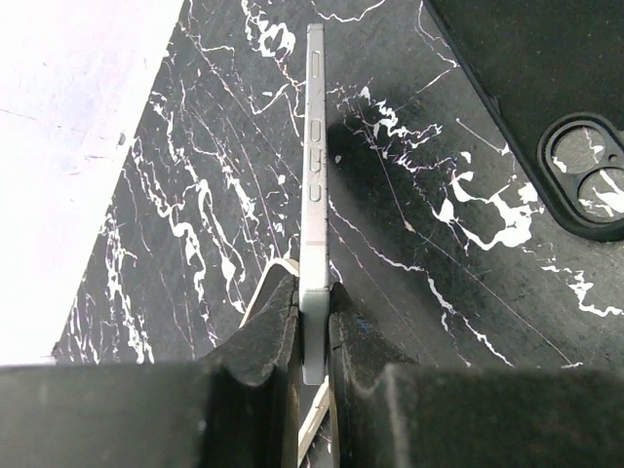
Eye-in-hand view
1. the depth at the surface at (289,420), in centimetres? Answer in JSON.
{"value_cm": 7.4}
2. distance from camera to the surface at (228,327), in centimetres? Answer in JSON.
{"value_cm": 29.3}
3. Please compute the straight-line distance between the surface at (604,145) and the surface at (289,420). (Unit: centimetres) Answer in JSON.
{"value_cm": 13.2}
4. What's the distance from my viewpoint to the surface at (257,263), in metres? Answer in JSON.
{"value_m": 0.273}
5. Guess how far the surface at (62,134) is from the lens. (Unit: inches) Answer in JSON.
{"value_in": 18.1}
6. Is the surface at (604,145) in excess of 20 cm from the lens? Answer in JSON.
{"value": false}
